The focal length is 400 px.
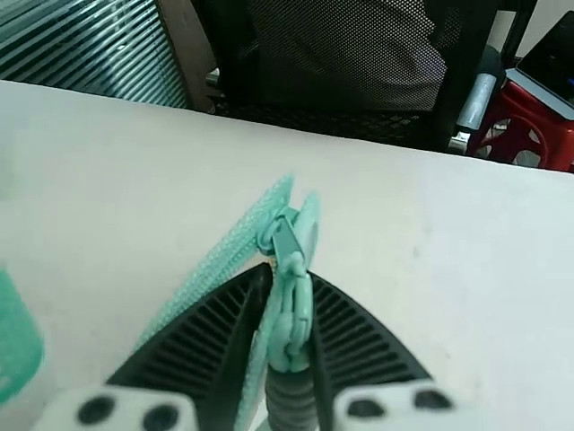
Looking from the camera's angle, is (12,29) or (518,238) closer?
(518,238)

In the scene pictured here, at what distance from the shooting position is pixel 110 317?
345 mm

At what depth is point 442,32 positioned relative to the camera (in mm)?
537

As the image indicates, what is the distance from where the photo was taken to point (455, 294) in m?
0.367

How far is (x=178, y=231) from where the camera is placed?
1.354ft

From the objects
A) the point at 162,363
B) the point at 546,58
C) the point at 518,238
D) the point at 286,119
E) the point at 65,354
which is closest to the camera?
the point at 162,363

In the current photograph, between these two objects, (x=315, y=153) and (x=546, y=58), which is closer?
(x=315, y=153)

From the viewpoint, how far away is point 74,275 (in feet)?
1.230

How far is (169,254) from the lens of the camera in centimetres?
39.2

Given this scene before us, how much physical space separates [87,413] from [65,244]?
14.86 inches

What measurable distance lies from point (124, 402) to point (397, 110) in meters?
0.637

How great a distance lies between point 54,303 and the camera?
13.94 inches

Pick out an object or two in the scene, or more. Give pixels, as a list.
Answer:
- mesh pouch (235, 247)

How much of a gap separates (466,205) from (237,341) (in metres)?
0.394

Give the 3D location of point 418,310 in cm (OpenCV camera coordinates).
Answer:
(10.6, 8.3, 35.6)

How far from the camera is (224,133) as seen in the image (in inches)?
20.58

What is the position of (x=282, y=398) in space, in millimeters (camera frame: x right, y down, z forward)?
(-5, 56, 125)

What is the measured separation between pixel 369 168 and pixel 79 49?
0.870 m
